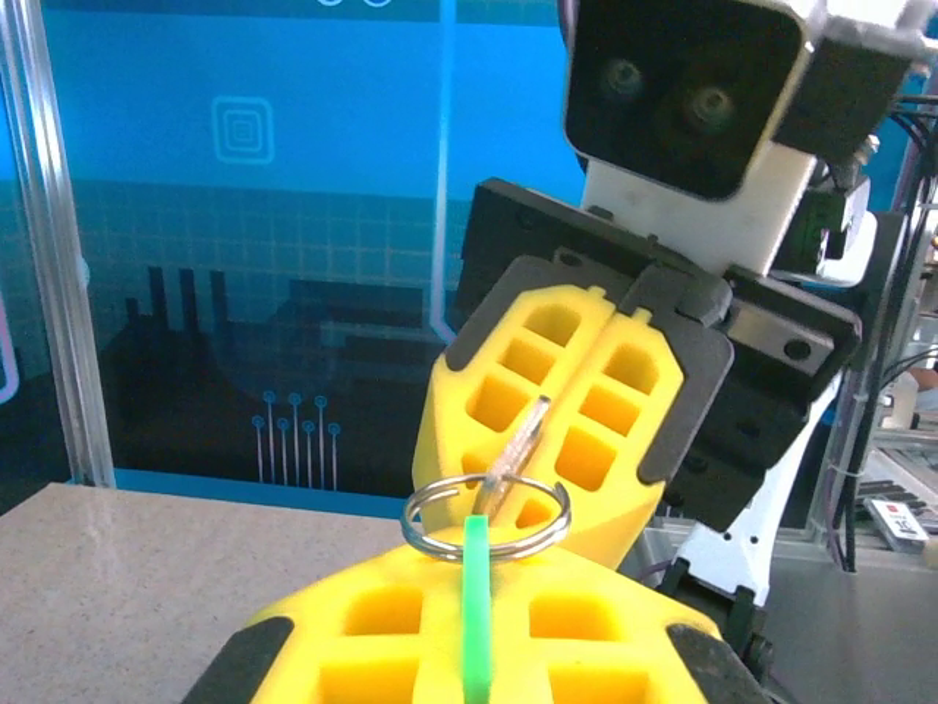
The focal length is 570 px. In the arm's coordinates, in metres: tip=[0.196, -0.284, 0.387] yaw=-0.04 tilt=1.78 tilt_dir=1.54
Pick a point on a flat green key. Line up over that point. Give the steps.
Flat green key: pixel (478, 616)
Going straight down, the gripper lands at: (476, 560)
Gap right in the image: about -0.001 m
Gap up in the image: about -0.027 m
Image right, in the arm's axes = (cos(yaw), sin(yaw)) = (cos(-0.04), sin(-0.04)) = (0.999, -0.040)
Image up, in the arm's axes = (-sin(yaw), cos(yaw)) = (0.040, 0.999)
Move = gap right * image right + gap up * image up = -0.001 * (0.999, -0.040) + (-0.027) * (0.040, 0.999) = (-0.002, -0.027) m
Target = tip + move = (0.196, -0.284) + (-0.002, -0.027) = (0.194, -0.311) m
Distance to move = sqrt((-0.002)^2 + (-0.027)^2) = 0.027 m
Lined up already (within 0.02 m)? 0.027 >= 0.02, so no
